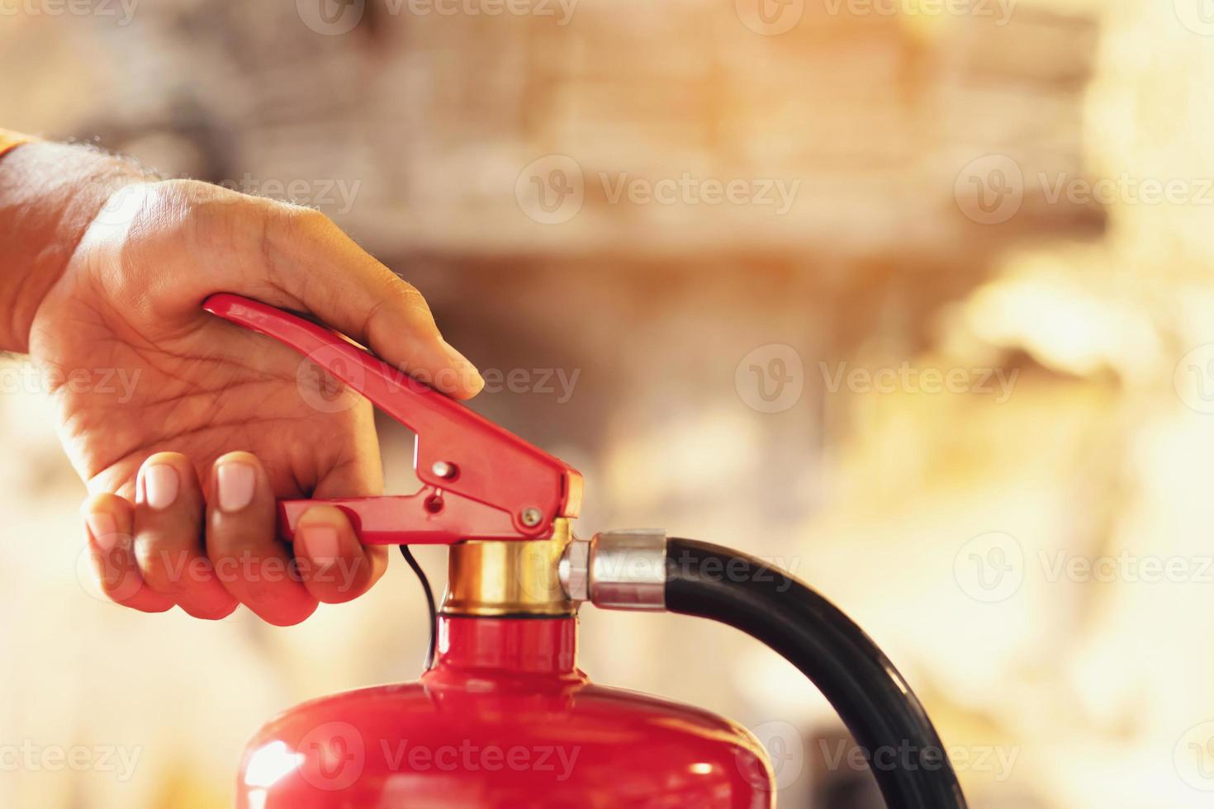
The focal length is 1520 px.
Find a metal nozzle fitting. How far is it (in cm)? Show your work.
Position in the image: (617, 570)
Opposite edges: (558, 573), (666, 568)
Size in the image = √((666 - 558)² + (573 - 568)²) = 108 px
Actual size ≈ 2.7 cm
Distance = focal length × actual size / size in the image = 1520 × 2.7 / 108 = 38.0 cm
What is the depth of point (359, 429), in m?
0.50
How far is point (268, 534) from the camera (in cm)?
42.6
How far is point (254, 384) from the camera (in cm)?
50.8
